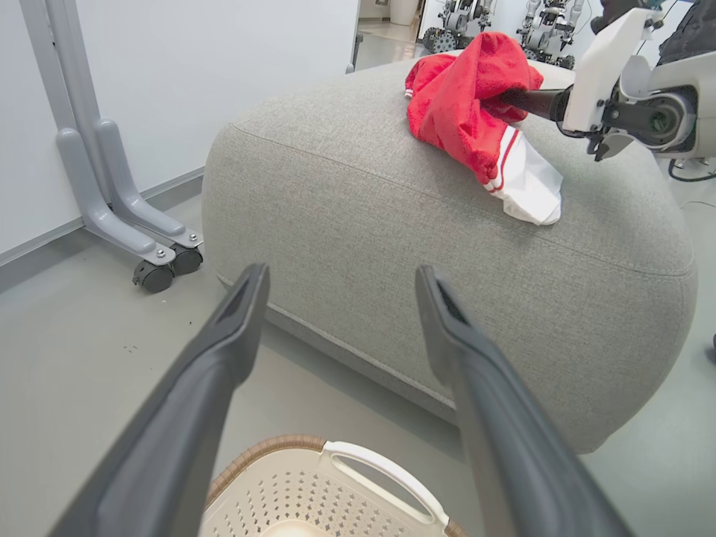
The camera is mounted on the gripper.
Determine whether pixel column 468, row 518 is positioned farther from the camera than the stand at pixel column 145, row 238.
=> no
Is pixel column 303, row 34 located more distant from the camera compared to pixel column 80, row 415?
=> yes
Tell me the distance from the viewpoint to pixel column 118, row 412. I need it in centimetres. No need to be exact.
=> 45
